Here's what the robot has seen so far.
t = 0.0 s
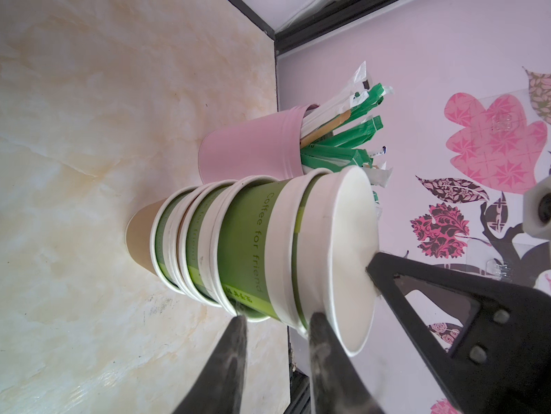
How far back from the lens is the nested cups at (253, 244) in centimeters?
Roughly 11.8 centimetres.
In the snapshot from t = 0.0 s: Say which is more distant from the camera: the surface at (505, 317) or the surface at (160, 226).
It's the surface at (160, 226).
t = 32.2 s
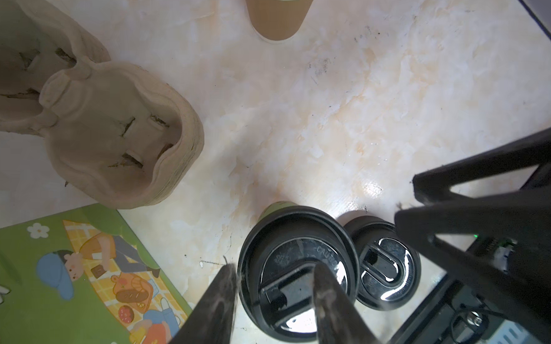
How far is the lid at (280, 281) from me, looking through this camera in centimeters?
The lid at (280, 281) sits about 13.9 centimetres away.
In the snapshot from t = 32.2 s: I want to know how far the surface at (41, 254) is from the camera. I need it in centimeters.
The depth is 15.8 centimetres.
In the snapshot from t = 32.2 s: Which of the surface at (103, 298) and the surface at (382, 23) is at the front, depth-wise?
The surface at (103, 298) is closest.
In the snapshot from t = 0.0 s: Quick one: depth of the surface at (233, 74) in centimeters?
The surface at (233, 74) sits about 36.8 centimetres away.
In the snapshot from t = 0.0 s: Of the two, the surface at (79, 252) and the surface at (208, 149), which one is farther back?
Farther: the surface at (208, 149)
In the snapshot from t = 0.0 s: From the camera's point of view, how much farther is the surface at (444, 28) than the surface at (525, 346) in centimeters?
Depth difference is 25.7 centimetres.
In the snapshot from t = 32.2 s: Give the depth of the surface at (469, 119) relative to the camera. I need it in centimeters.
It's about 27.7 centimetres away.
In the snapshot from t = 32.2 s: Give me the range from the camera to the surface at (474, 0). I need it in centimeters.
27.0 centimetres.
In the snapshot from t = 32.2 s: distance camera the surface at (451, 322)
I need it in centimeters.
27.9 centimetres or so.
